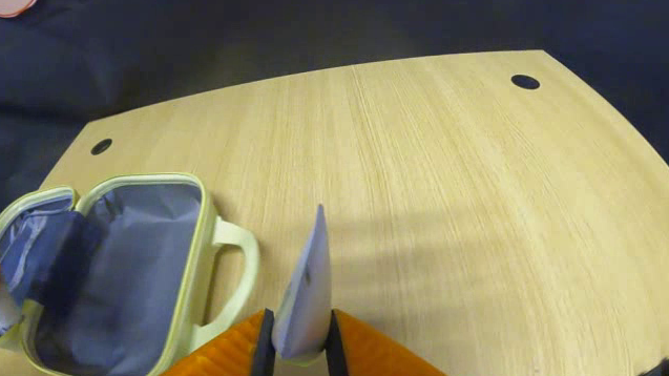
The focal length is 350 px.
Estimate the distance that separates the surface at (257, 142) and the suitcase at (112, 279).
313 mm

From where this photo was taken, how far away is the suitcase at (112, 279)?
331 mm

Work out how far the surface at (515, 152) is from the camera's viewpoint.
426 mm

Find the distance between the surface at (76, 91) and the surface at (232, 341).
764 mm

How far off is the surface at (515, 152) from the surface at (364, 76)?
325 mm

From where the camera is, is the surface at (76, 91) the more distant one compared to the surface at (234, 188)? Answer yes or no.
Yes

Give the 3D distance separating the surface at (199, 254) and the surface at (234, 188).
172 mm

